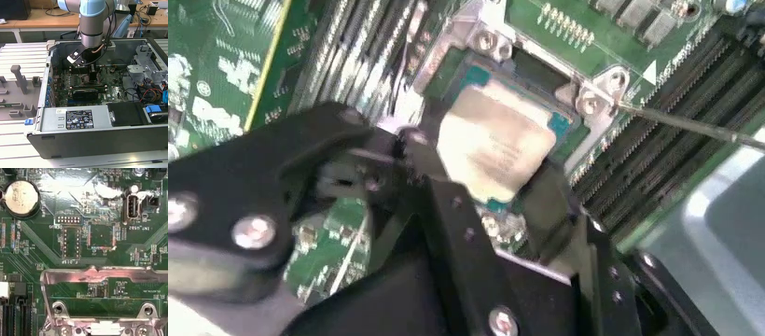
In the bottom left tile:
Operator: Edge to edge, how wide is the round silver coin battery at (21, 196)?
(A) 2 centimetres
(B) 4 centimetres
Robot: A
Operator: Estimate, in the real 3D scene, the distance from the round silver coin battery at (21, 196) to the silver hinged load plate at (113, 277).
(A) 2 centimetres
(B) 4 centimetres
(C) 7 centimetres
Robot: C
